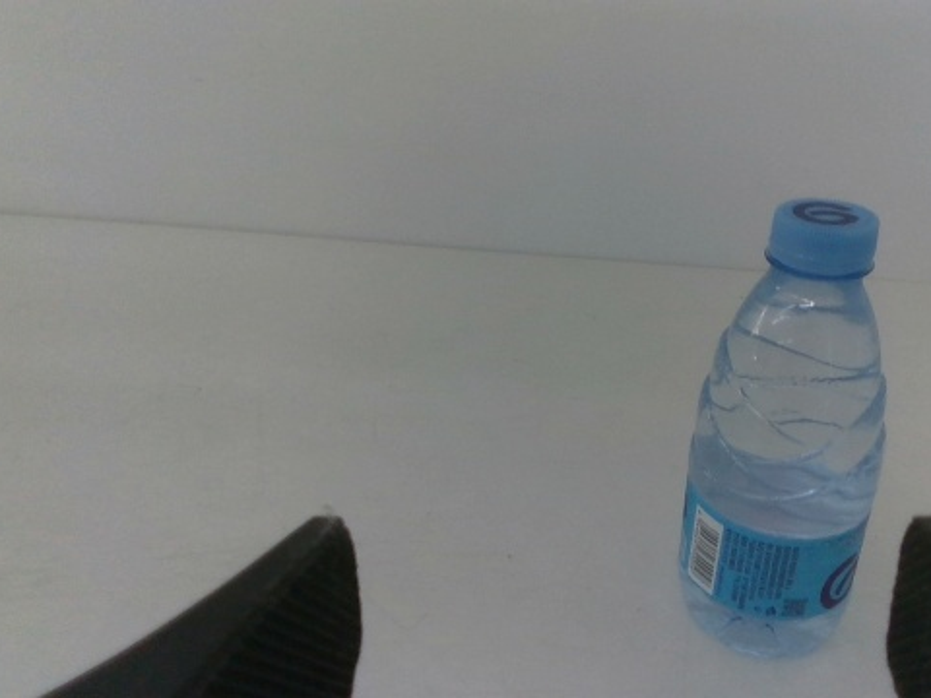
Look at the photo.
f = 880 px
To center the gripper on the bottle, go left or right?
[1] left
[2] right
Answer: 2
In the direction the fingers point, how far is the bottle ahead of the jaws?
[1] 3.0 cm
[2] 6.5 cm
[3] 14.3 cm
[4] 31.2 cm
Answer: 3
